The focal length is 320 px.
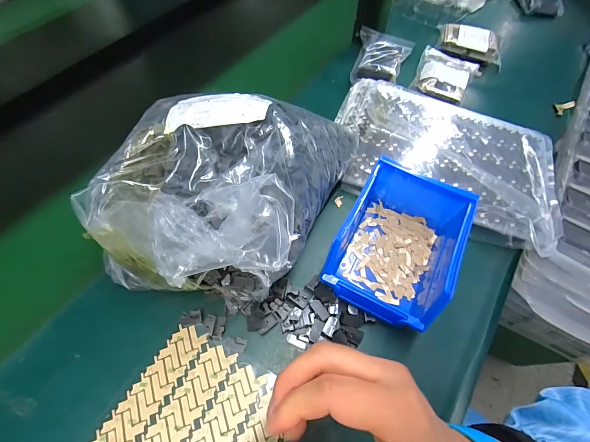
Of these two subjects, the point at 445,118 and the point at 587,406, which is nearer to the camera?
the point at 587,406

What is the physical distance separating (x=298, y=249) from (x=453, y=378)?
188 millimetres

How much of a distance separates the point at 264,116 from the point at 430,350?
0.27m

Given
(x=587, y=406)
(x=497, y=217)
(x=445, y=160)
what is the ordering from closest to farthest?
(x=587, y=406), (x=497, y=217), (x=445, y=160)

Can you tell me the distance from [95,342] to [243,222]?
0.616ft

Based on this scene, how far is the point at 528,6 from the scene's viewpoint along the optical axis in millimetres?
630

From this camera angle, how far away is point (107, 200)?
0.26 metres

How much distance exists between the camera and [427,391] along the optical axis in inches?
11.27

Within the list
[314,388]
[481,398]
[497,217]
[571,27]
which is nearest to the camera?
[314,388]

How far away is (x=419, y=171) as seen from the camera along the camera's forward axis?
0.39 meters

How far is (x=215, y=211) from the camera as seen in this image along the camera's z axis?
0.26m

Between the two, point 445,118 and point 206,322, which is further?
point 445,118

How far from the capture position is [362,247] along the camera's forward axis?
1.155 feet

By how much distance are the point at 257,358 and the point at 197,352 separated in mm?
56

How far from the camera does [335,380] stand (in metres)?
0.16

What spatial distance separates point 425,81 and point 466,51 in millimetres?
141

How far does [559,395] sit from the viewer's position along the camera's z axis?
0.25m

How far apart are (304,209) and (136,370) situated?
0.21 meters

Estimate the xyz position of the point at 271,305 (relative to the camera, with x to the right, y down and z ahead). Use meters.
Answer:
(-0.023, 0.085, 0.316)

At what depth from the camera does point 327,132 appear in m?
0.34

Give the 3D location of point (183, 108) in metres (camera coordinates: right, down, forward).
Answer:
(-0.105, -0.106, 0.298)

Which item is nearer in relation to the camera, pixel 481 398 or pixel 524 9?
pixel 524 9

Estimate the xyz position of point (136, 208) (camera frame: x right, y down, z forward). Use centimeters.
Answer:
(-12.8, -1.0, 25.5)
